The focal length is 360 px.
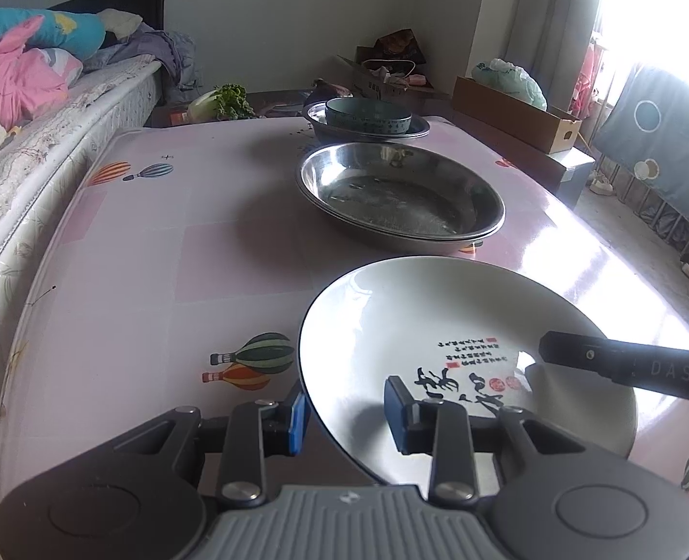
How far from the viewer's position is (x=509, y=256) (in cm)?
32.3

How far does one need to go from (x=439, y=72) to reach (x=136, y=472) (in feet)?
6.25

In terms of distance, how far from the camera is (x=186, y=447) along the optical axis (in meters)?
0.07

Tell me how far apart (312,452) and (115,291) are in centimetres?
18.8

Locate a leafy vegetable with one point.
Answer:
[229, 99]

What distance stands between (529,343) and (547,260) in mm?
170

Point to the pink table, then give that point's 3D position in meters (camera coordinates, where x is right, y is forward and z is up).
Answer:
(150, 261), at (-0.156, 0.263, 0.017)

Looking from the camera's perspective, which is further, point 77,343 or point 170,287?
point 170,287

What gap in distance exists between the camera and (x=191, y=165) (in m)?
0.40

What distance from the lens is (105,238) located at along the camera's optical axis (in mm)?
281

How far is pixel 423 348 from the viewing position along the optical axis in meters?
0.20

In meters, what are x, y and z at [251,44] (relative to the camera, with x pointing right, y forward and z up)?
(-0.483, 1.550, 1.230)

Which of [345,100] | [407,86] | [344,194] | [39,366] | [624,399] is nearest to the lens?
[624,399]

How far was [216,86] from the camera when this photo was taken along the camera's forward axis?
163.6 cm

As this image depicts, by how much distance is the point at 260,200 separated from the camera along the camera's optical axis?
0.34m

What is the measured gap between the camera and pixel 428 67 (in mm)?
1603

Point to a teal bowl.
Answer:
(368, 113)

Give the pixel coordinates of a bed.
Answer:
[30, 130]

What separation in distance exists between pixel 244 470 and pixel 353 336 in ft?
0.39

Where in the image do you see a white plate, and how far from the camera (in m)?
(421, 320), 0.206 m

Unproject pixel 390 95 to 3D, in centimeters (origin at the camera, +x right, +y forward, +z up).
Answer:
(22.1, 159.8, 90.6)

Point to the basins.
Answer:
(397, 201)

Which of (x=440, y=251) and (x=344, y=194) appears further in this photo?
(x=344, y=194)
